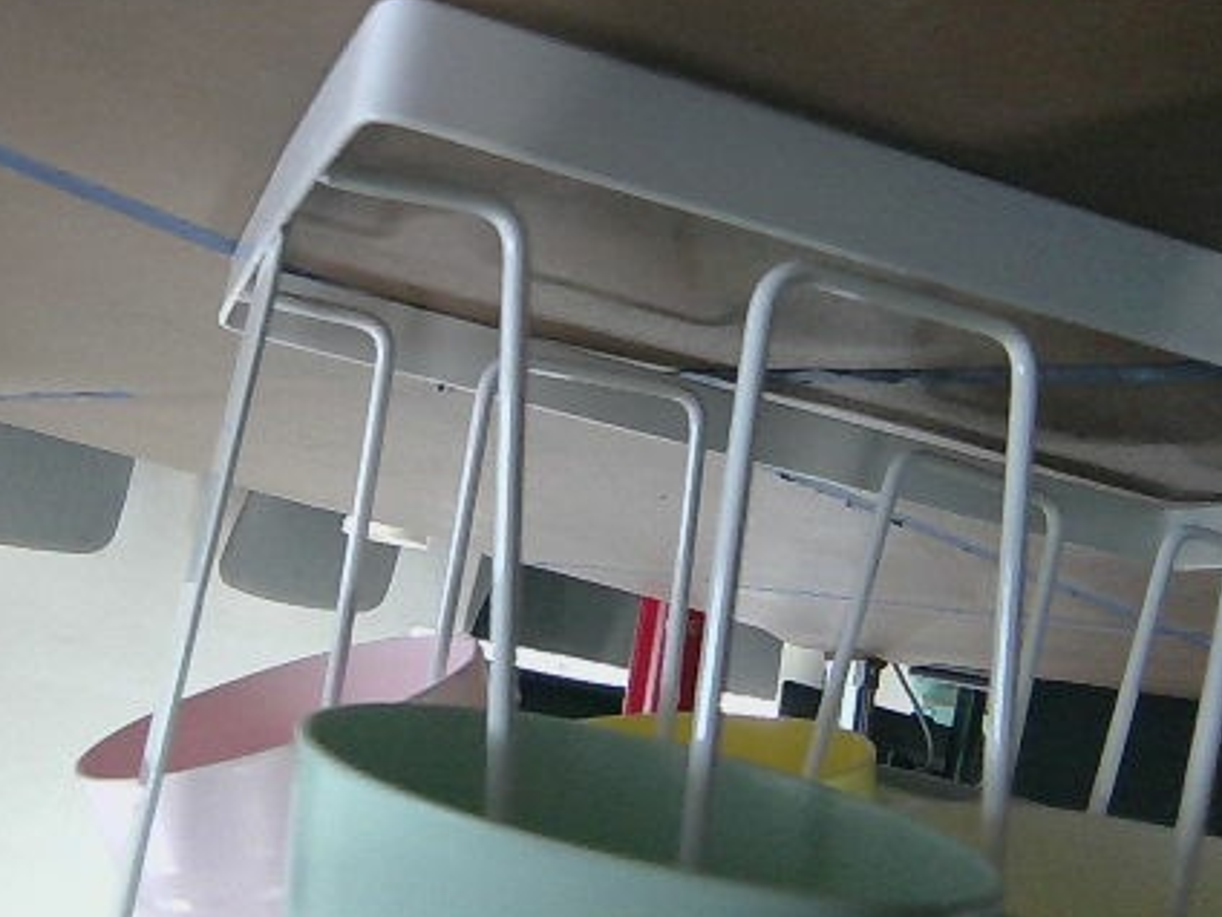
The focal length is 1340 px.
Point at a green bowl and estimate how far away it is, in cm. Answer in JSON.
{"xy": [825, 906], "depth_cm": 11.5}
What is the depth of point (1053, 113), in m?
0.14
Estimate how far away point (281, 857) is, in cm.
21.3
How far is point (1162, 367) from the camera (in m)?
0.21
